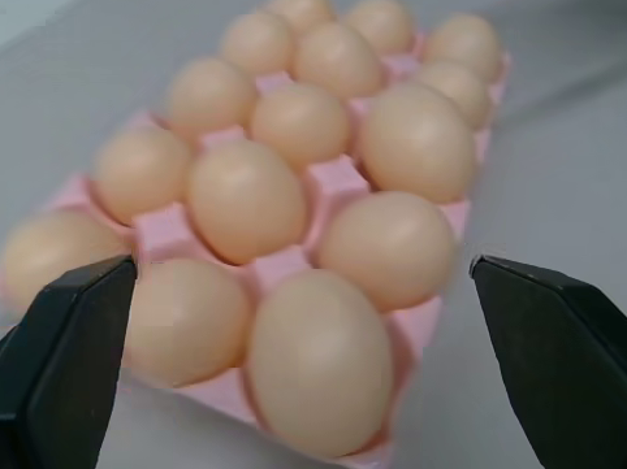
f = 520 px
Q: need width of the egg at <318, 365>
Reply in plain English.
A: Best guess: 3.7 cm.
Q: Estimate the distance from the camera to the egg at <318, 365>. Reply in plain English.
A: Looks like 12.2 cm.
